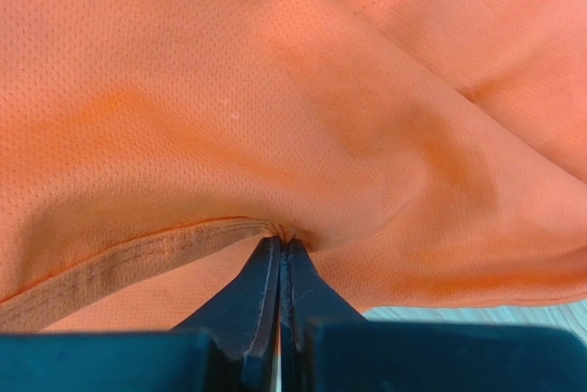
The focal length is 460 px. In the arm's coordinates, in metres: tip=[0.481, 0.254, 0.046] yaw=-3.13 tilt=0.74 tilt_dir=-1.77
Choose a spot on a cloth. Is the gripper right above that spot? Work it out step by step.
Cloth: pixel (150, 102)
Spot straight below the gripper: (267, 235)
Offset right in the picture: about -0.036 m
Offset up in the picture: about 0.046 m
Picture right, in the arm's axes = (cos(yaw), sin(yaw)) = (cos(-3.13), sin(-3.13)) = (-1.000, -0.012)
Picture up, in the arm's axes = (-sin(yaw), cos(yaw)) = (0.012, -1.000)
Move = offset right * picture right + offset up * picture up = -0.036 * (-1.000, -0.012) + 0.046 * (0.012, -1.000) = (0.037, -0.046) m
Target = tip + move = (0.481, 0.254) + (0.037, -0.046) = (0.518, 0.208) m
Length of the move = sqrt(0.037^2 + (-0.046)^2) = 0.059 m
Lined up (within 0.02 m)? 0.059 >= 0.02, so no
